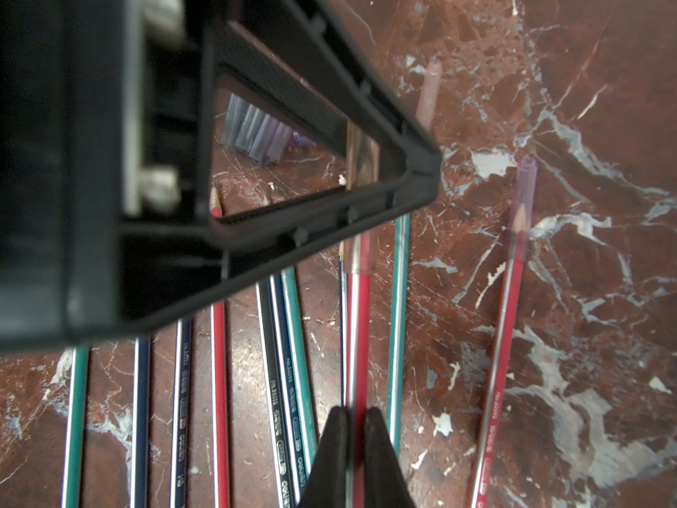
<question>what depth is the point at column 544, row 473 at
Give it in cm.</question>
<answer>The z-distance from the camera to the point at column 544, row 473 is 12.5 cm.</answer>
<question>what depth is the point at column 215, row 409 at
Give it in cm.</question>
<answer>The z-distance from the camera to the point at column 215, row 409 is 15.5 cm.</answer>
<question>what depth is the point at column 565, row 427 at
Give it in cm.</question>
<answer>The z-distance from the camera to the point at column 565, row 427 is 12.5 cm.</answer>
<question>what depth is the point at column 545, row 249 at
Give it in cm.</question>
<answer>The z-distance from the camera to the point at column 545, row 249 is 13.4 cm.</answer>
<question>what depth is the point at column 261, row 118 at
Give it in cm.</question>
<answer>The z-distance from the camera to the point at column 261, row 118 is 16.7 cm.</answer>
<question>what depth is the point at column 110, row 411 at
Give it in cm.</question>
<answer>The z-distance from the camera to the point at column 110, row 411 is 17.7 cm.</answer>
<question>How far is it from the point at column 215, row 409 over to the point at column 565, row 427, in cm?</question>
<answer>The distance separating the point at column 215, row 409 and the point at column 565, row 427 is roughly 17.2 cm.</answer>
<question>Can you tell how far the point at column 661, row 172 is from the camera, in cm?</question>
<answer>The point at column 661, row 172 has a depth from the camera of 12.6 cm.</answer>
